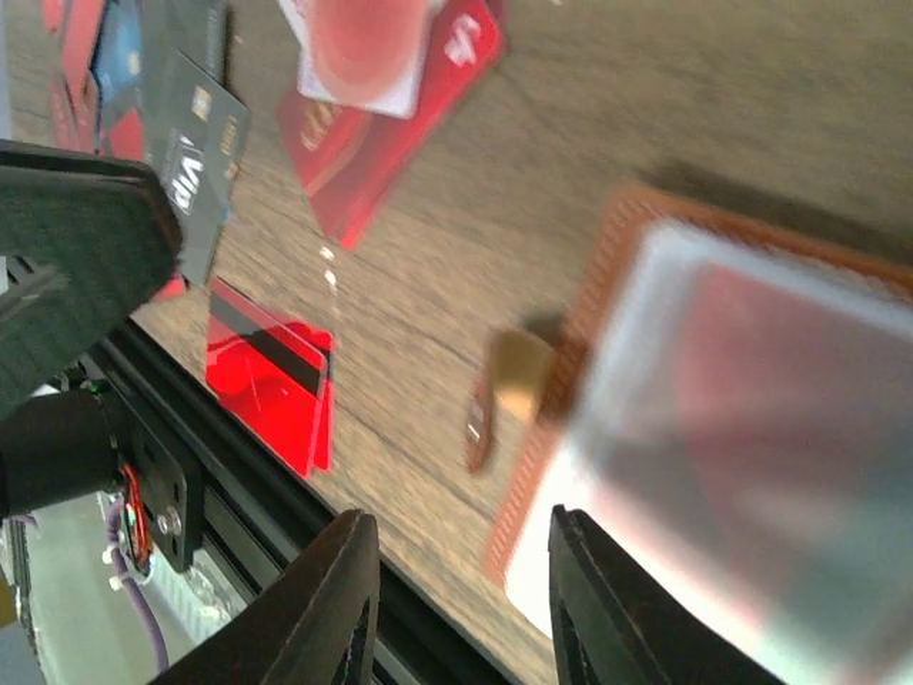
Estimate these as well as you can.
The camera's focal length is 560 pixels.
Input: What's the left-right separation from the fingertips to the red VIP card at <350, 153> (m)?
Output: 0.03 metres to the left
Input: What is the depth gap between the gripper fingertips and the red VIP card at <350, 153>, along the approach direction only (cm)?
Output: roughly 11 centimetres
